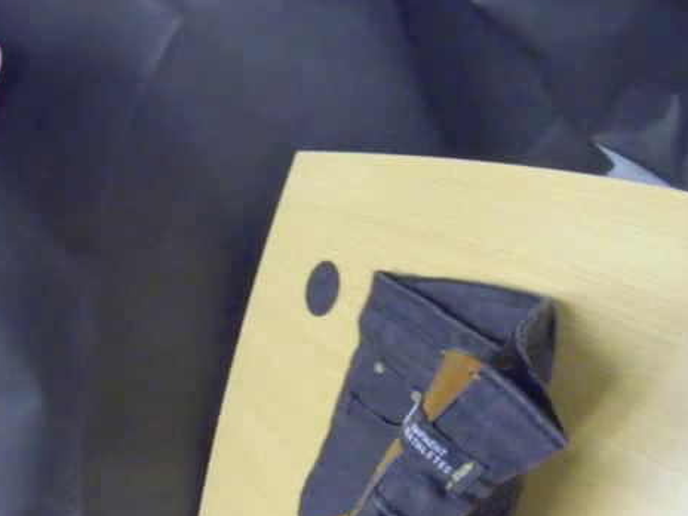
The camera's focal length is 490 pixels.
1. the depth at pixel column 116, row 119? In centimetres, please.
It's 46.2 cm away.
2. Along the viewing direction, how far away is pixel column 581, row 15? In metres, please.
Pixel column 581, row 15 sits about 0.604 m away.
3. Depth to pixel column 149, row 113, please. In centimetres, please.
The depth is 48.1 cm.
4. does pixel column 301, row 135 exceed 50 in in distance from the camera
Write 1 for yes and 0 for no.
0
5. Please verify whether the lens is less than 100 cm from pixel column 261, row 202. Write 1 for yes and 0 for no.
1
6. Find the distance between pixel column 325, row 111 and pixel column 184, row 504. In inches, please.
approx 26.0 in
